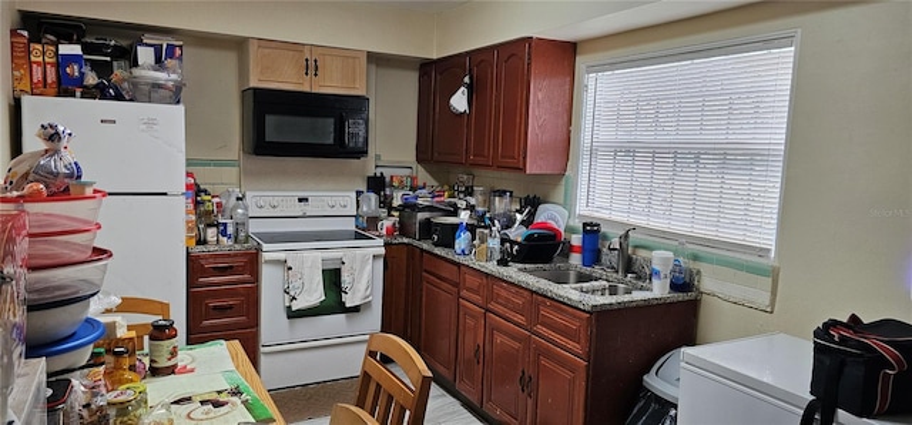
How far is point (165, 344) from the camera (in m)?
1.692
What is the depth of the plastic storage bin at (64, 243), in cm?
102.1
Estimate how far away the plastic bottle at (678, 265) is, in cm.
274.6
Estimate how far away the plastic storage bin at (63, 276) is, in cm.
101.6
